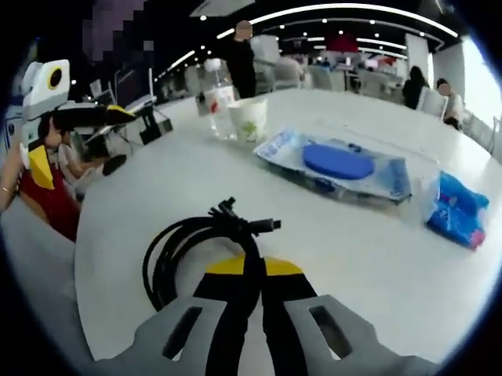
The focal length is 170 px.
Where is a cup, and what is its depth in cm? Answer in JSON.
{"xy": [248, 113], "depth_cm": 24.3}
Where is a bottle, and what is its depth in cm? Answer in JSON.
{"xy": [218, 90], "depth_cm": 27.8}
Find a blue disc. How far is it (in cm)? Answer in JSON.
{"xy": [339, 164], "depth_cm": 19.1}
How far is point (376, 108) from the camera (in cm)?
44.7
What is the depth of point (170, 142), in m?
0.430
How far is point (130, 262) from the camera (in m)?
0.135
